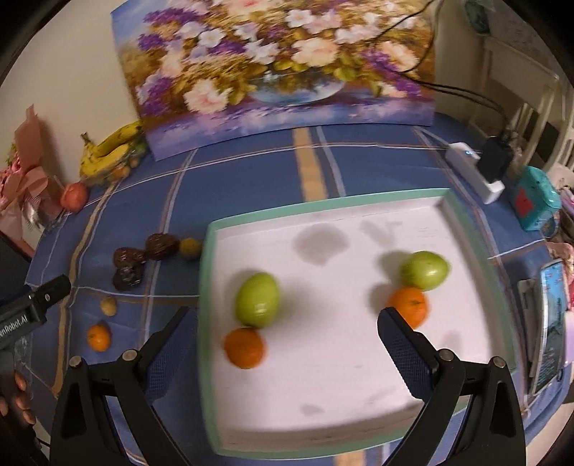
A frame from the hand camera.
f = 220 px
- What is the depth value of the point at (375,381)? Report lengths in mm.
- 151 mm
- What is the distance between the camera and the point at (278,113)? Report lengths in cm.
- 33.6 cm
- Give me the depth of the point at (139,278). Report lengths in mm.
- 225 mm
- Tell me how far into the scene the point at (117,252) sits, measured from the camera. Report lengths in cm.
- 23.5 cm
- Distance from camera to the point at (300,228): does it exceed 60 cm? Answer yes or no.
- no
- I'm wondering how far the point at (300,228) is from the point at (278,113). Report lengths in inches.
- 9.3 in
